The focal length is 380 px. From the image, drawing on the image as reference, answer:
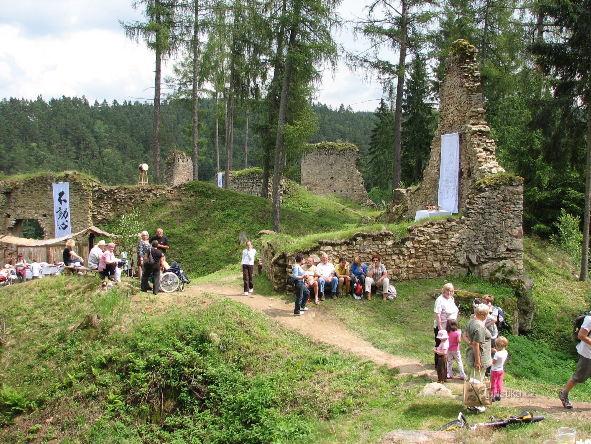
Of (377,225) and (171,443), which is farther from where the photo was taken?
(377,225)

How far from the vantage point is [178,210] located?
18.3 m

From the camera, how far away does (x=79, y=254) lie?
1264 cm

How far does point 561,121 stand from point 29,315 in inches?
675

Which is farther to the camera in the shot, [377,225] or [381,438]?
[377,225]

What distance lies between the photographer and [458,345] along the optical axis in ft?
17.9

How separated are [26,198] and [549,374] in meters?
20.3

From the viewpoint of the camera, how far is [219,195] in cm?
1947

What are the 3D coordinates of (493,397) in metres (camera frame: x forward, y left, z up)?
(4.78, -2.49, -2.19)

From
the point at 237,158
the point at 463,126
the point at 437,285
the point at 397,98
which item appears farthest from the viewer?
the point at 237,158

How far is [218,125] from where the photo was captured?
34906mm

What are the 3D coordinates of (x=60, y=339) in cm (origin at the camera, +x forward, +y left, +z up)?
(731, 450, -226)

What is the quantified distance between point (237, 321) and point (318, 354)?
5.75 ft

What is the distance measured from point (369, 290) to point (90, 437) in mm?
6223

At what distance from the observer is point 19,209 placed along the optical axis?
17.5 m

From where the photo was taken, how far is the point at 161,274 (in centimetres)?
948

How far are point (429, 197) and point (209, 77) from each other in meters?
15.1

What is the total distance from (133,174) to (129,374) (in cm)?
5397

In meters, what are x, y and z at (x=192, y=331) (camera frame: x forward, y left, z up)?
(7.08, 1.92, -2.03)

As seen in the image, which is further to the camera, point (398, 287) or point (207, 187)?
point (207, 187)

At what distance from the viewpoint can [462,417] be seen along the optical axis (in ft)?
13.3

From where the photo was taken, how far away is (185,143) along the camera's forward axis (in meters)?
42.9

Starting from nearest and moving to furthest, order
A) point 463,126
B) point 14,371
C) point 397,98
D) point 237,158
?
point 14,371
point 463,126
point 397,98
point 237,158
